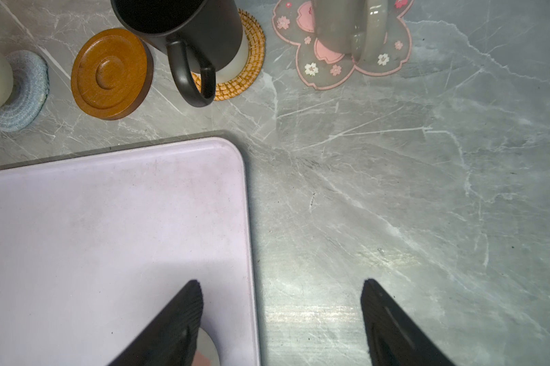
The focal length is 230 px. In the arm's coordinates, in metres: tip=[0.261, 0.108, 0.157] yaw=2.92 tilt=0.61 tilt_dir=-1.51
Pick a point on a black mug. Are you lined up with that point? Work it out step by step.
Black mug: pixel (153, 12)
Where the gripper would land if it went straight down: (306, 229)
Error right in the picture ≈ -0.128 m
Error up in the picture ≈ 0.189 m
Picture right, in the arm's axes = (cos(yaw), sin(yaw)) = (cos(2.92), sin(2.92)) = (-0.976, 0.220)
Picture up, in the arm's axes = (-sin(yaw), cos(yaw)) = (-0.220, -0.976)
Move = error right × picture right + error up × picture up = -0.128 × (-0.976, 0.220) + 0.189 × (-0.220, -0.976) = (0.083, -0.213) m
New position = tip + move = (0.261, 0.108) + (0.083, -0.213) = (0.344, -0.105) m
Length of the move = √(0.083² + (-0.213)²) = 0.229 m
Lined up (within 0.02 m)? 0.229 ≥ 0.02, so no
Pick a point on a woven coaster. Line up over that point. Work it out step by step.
Woven coaster: pixel (231, 88)
Where the gripper would land if it went straight down: (306, 229)
Error right in the picture ≈ -0.082 m
Error up in the picture ≈ 0.146 m
Picture right, in the arm's axes = (cos(yaw), sin(yaw)) = (cos(2.92), sin(2.92)) = (-0.976, 0.220)
Picture up, in the arm's axes = (-sin(yaw), cos(yaw)) = (-0.220, -0.976)
Move = error right × picture right + error up × picture up = -0.082 × (-0.976, 0.220) + 0.146 × (-0.220, -0.976) = (0.048, -0.161) m
New position = tip + move = (0.261, 0.108) + (0.048, -0.161) = (0.309, -0.053) m
Length of the move = √(0.048² + (-0.161)²) = 0.168 m
Lined up before moving (within 0.02 m)? 0.168 ≥ 0.02, so no
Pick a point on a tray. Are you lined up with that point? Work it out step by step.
Tray: pixel (89, 235)
Where the gripper would land if it went straight down: (306, 229)
Error right in the picture ≈ -0.259 m
Error up in the picture ≈ -0.012 m
Picture right, in the arm's axes = (cos(yaw), sin(yaw)) = (cos(2.92), sin(2.92)) = (-0.976, 0.220)
Picture up, in the arm's axes = (-sin(yaw), cos(yaw)) = (-0.220, -0.976)
Move = error right × picture right + error up × picture up = -0.259 × (-0.976, 0.220) + (-0.012) × (-0.220, -0.976) = (0.255, -0.045) m
New position = tip + move = (0.261, 0.108) + (0.255, -0.045) = (0.516, 0.063) m
Length of the move = √(0.255² + (-0.045)²) = 0.259 m
Lined up (within 0.02 m)? 0.259 ≥ 0.02, so no
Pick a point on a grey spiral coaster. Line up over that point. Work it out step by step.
Grey spiral coaster: pixel (14, 116)
Where the gripper would land if it went straight down: (306, 229)
Error right in the picture ≈ -0.390 m
Error up in the picture ≈ 0.133 m
Picture right, in the arm's axes = (cos(yaw), sin(yaw)) = (cos(2.92), sin(2.92)) = (-0.976, 0.220)
Picture up, in the arm's axes = (-sin(yaw), cos(yaw)) = (-0.220, -0.976)
Move = error right × picture right + error up × picture up = -0.390 × (-0.976, 0.220) + 0.133 × (-0.220, -0.976) = (0.351, -0.216) m
New position = tip + move = (0.261, 0.108) + (0.351, -0.216) = (0.612, -0.108) m
Length of the move = √(0.351² + (-0.216)²) = 0.412 m
Lined up before moving (within 0.02 m)? 0.412 ≥ 0.02, so no
